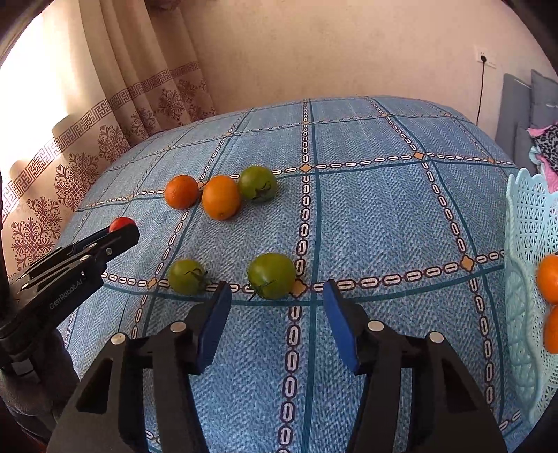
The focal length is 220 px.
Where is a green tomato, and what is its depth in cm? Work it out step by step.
Position in the image: (272, 274)
Opposite edges: (265, 253), (279, 298)
Apparent size = √((279 - 265)² + (298 - 253)²) = 47 px
Real size ≈ 2.8 cm
Depth = focal length · real size / apparent size = 220 · 2.8 / 47 = 13.1 cm
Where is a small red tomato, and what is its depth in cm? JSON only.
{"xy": [119, 222], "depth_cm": 14.5}
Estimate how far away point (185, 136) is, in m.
0.369
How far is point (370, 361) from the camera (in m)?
0.060
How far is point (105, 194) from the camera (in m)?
0.297
